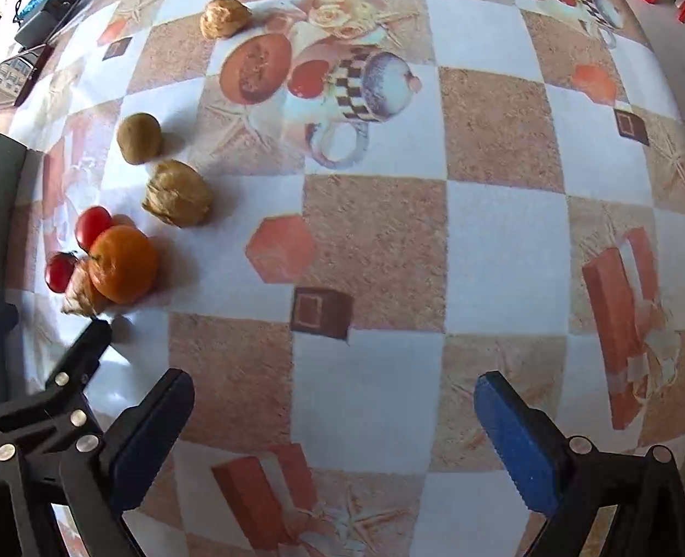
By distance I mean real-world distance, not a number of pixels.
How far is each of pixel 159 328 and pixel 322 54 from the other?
0.536 feet

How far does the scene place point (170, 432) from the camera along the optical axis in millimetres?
87

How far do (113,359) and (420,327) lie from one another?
0.159 meters

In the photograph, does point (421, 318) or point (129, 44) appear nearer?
point (421, 318)

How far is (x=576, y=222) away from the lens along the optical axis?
5.15 inches

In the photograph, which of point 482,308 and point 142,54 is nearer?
point 482,308

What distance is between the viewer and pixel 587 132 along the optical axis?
0.132 m

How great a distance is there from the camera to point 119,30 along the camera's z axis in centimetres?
16.7

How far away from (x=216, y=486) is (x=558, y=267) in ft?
0.645

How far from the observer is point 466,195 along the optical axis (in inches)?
5.41

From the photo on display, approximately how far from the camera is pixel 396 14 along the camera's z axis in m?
0.147

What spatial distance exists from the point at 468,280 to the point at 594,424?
105 mm

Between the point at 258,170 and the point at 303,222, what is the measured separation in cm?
3.4

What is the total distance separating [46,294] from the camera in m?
0.156

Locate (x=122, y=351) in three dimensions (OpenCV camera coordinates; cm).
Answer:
(-11.7, 3.9, 14.8)

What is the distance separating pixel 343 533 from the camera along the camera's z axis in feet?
0.435

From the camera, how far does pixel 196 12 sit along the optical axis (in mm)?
160

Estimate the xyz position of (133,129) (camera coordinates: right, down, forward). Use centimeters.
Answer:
(-10.4, -7.5, 13.3)

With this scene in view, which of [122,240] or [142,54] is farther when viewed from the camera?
[142,54]

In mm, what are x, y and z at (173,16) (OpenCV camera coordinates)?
(-118, -186, 162)

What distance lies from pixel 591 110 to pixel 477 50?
0.073m
